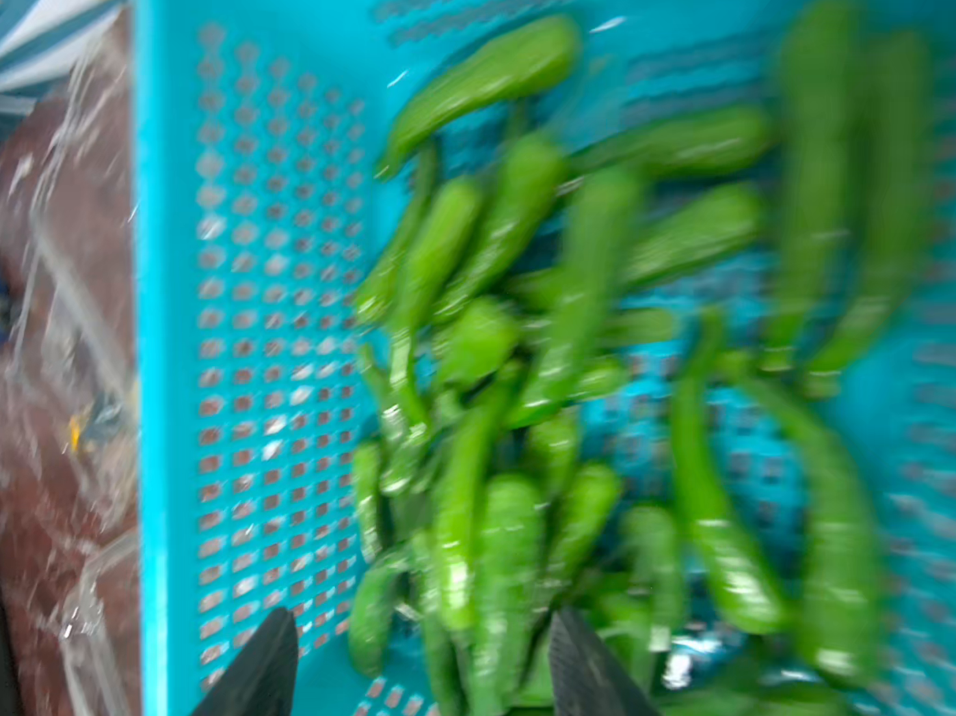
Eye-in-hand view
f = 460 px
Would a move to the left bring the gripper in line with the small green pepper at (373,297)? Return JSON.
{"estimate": true}
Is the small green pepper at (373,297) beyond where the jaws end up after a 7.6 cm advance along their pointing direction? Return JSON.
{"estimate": true}
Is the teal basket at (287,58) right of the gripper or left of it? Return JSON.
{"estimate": "left"}
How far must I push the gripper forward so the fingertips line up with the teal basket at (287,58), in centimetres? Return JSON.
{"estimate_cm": 17.4}
